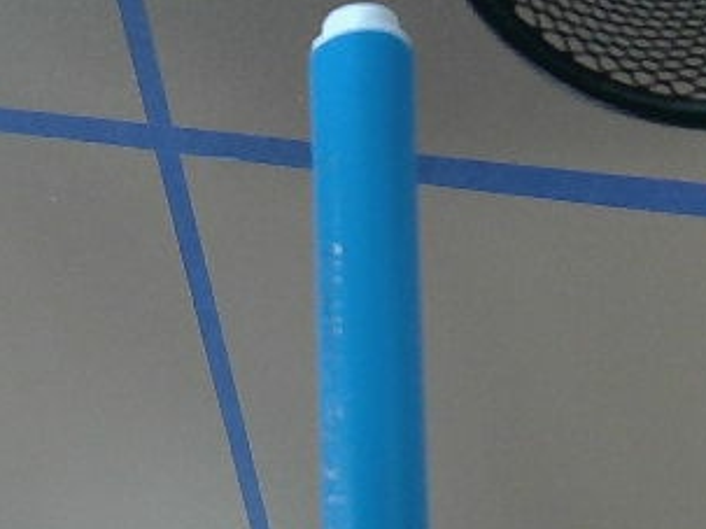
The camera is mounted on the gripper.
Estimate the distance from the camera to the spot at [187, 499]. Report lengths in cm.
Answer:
48
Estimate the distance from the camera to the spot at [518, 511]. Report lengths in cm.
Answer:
39
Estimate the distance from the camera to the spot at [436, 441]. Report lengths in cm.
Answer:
38
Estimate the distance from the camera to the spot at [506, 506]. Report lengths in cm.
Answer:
39
